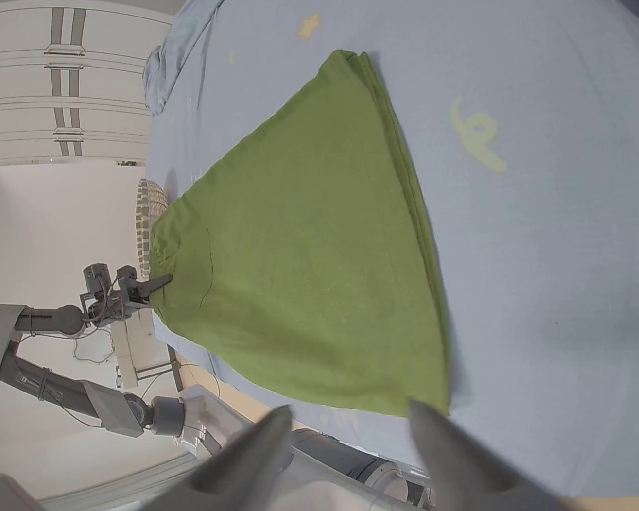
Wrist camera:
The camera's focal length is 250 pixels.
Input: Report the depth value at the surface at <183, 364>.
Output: 290.6 cm.
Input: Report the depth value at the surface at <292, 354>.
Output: 21.0 cm.
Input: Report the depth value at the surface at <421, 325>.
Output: 14.1 cm.
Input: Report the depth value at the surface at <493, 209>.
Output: 11.4 cm.
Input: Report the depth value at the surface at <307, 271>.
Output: 20.6 cm.
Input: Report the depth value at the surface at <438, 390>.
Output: 12.8 cm.
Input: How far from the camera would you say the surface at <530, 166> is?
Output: 9.9 cm.
